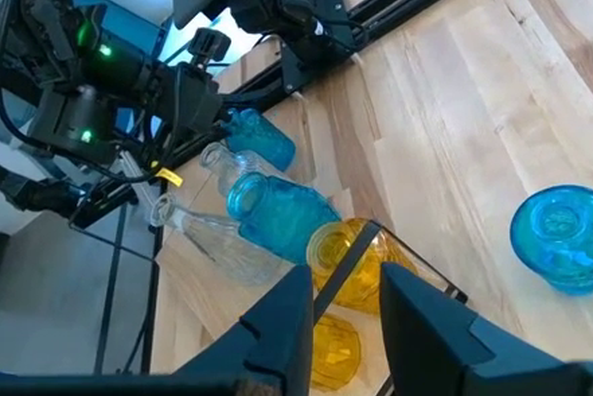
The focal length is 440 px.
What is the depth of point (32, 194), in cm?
83.7
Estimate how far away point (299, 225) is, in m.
0.38
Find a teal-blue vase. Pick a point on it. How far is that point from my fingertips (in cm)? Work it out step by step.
Where the fingertips would meet: pixel (346, 281), depth ≈ 10.9 cm
Teal-blue vase: pixel (279, 209), depth ≈ 38.1 cm
Ahead = object depth - fingertip depth = 38.1 - 10.9 = 27.2 cm
Right of the fingertips ≈ -3.2 cm
Down from the fingertips ≈ -1.6 cm
Total distance = √(ahead² + right² + down²) = √(27.2² + (-3.2)² + (-1.6)²) = 27.4 cm
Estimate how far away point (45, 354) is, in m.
2.56
